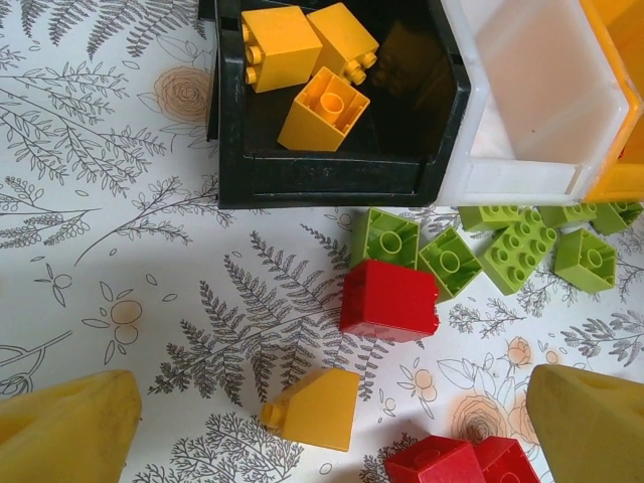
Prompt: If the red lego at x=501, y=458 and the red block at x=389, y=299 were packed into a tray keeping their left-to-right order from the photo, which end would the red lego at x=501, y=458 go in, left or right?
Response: right

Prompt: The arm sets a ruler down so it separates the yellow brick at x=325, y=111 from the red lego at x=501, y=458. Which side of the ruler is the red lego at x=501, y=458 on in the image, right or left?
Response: right

